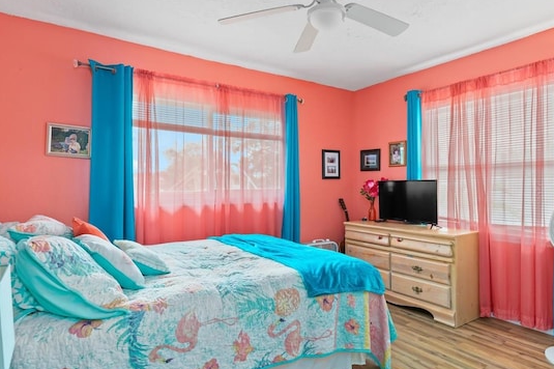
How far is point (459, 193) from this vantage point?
3399 mm

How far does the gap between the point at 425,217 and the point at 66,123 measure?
352 cm

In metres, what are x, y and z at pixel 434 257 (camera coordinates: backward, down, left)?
(-3.11, 0.70, -1.51)

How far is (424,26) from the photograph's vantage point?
288cm

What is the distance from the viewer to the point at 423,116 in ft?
12.5

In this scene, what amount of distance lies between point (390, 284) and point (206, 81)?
115 inches

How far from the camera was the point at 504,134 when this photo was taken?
121 inches

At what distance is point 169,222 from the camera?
3.41m

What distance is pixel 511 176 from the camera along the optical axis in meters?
3.01

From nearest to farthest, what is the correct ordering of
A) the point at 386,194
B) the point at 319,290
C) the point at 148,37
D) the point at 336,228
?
the point at 319,290
the point at 148,37
the point at 386,194
the point at 336,228

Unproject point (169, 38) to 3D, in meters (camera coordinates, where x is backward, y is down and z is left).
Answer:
(-3.28, -1.38, 1.01)

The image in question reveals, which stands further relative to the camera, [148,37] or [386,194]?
[386,194]

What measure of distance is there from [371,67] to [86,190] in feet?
10.7

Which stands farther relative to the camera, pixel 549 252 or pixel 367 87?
pixel 367 87

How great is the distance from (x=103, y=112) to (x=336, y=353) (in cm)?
276

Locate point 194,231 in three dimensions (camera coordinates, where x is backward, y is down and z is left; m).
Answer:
(-3.54, 0.49, 0.85)

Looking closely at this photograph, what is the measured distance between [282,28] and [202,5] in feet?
2.32

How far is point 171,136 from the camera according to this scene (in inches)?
135

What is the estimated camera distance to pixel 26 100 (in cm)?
289

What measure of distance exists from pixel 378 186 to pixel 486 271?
57.9 inches

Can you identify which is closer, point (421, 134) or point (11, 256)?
point (11, 256)

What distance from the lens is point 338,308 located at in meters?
2.09

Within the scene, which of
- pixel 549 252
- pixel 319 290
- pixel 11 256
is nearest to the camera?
pixel 11 256
